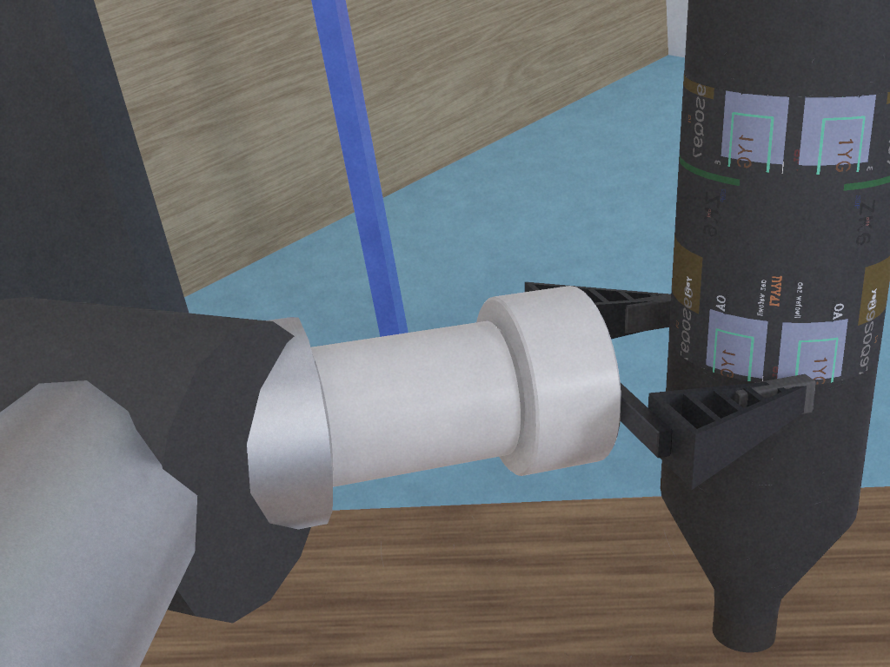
Comparing how far the bottle seen at (780, 279) and point (94, 575) are from the camera, the nearer is point (94, 575).
Relative to the camera, point (549, 331) sits at a depth of 17.0 in.
The distance from the camera to point (806, 551) is 19.2 in.
Measured from the camera, point (689, 108) is 17.5 in away.
The distance between the lens and point (567, 579) is 26.7 in.
The range from the camera to point (222, 6) is 105.4 in.
The z-distance from the camera to point (685, 520) is 19.8 in.
